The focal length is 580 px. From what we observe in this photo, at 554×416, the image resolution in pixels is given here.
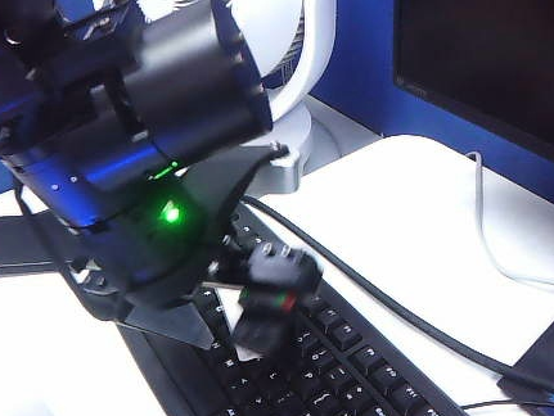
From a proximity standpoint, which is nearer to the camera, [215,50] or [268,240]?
[215,50]

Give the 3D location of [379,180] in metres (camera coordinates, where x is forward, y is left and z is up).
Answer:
(0.605, -0.106, 0.029)

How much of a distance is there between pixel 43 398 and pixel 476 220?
1.310ft

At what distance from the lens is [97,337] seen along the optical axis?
0.471m

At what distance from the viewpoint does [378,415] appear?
1.214 ft

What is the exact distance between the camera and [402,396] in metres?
0.379

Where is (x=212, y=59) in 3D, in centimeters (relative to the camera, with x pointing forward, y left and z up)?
(23.2, 2.5, 5.8)

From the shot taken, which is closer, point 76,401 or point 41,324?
point 76,401

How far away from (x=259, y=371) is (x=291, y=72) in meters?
0.361

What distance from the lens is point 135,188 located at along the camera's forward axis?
10.34 inches

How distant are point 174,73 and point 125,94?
0.023 metres

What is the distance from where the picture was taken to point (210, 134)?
24.5cm

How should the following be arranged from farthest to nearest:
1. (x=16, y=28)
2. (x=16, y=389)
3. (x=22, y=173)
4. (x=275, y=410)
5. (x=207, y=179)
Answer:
1. (x=16, y=389)
2. (x=275, y=410)
3. (x=207, y=179)
4. (x=22, y=173)
5. (x=16, y=28)

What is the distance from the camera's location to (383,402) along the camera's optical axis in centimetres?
37.9

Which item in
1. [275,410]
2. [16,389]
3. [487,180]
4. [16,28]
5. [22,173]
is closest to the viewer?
[16,28]

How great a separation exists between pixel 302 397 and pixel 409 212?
0.787 feet

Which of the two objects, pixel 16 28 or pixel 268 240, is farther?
pixel 268 240

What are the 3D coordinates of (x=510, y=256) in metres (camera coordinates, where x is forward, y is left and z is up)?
(0.508, -0.203, -0.042)

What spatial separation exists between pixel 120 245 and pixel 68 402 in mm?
214

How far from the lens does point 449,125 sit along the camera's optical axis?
0.639 m

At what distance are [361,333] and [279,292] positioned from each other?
161mm

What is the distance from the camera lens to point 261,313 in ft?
0.953

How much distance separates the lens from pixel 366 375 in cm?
39.6
